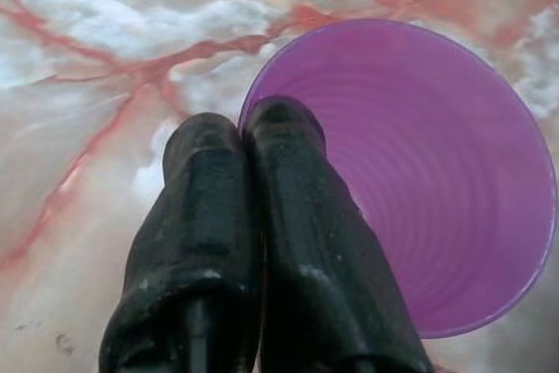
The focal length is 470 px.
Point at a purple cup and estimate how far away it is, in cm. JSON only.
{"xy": [433, 179], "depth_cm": 13.4}
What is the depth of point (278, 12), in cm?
28.8
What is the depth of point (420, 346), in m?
0.067
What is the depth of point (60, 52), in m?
0.241
